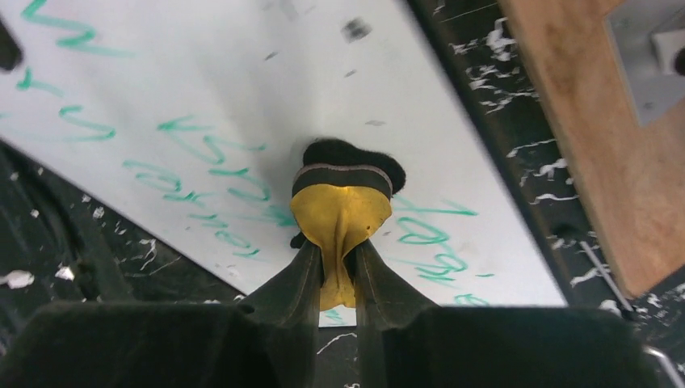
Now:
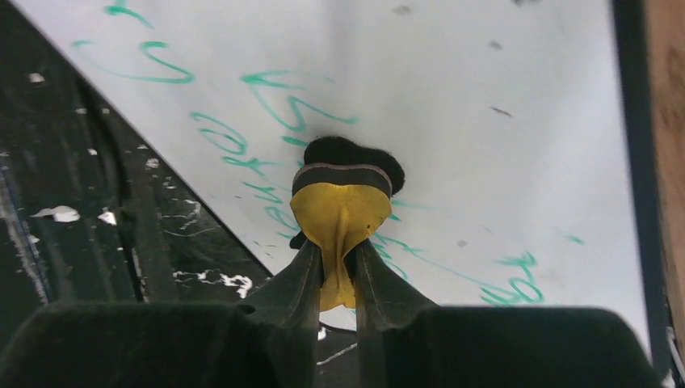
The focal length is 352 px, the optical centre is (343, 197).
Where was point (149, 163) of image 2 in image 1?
[95, 214]
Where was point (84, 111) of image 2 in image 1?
[17, 177]
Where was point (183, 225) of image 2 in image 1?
[142, 265]
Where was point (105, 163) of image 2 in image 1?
[50, 221]
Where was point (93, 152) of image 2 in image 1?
[35, 213]
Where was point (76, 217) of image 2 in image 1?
[31, 279]
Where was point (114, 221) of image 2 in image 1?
[72, 276]
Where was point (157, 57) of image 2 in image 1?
[76, 120]
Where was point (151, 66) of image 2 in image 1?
[73, 128]
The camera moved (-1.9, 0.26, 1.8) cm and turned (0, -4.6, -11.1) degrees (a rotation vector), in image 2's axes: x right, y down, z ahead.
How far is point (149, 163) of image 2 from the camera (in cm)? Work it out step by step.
Match in image 1: (95, 214)
Lens distortion: small
Corrected for the turn = (95, 214) rotated by (0, 4.6, 11.1) degrees = (136, 170)
Parallax in x = 136 - 149 = -13 px
Pixels from centre = 136 - 343 = -207 px
Depth = (focal length * move right - pixels from centre * move ahead) / parallax = (352 * (-1.9) - (-207) * 1.8) / (-13) = (-668.8 - (-372.6)) / (-13) = -296.2 / (-13) = 22.8 cm
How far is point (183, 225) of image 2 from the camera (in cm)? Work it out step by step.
Match in image 1: (142, 265)
Lens distortion: small
Corrected for the turn = (142, 265) rotated by (0, 4.6, 11.1) degrees = (169, 227)
Parallax in x = 169 - 183 = -14 px
Pixels from centre = 169 - 343 = -174 px
Depth = (focal length * move right - pixels from centre * move ahead) / parallax = (352 * (-1.9) - (-174) * 1.8) / (-14) = (-668.8 - (-313.2)) / (-14) = -355.6 / (-14) = 25.4 cm
